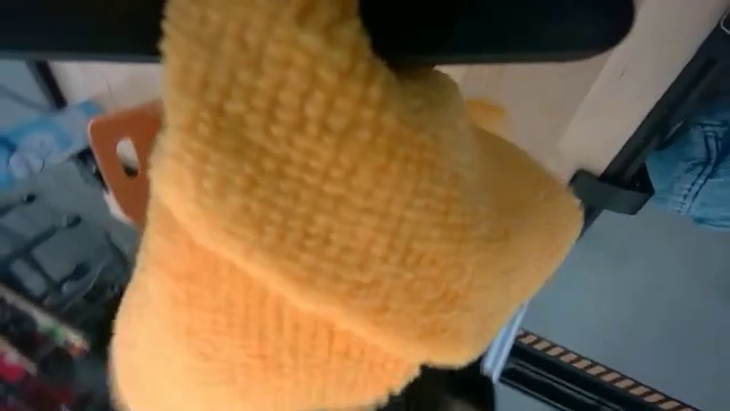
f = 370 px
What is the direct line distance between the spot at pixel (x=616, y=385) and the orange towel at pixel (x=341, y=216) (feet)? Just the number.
6.3

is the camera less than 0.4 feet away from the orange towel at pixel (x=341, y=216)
Yes.

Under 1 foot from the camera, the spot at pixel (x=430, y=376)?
Yes.

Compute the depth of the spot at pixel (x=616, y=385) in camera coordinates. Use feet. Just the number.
4.9

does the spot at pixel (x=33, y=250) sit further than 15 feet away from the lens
No.

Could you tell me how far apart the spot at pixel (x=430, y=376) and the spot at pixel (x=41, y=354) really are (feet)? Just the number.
13.9

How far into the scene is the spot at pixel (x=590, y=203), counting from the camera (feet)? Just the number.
1.0

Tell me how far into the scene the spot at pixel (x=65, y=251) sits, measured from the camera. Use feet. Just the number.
10.8

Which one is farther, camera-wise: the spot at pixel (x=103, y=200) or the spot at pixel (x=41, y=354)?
spot at pixel (x=41, y=354)

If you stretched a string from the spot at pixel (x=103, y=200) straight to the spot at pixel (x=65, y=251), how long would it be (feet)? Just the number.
3.7

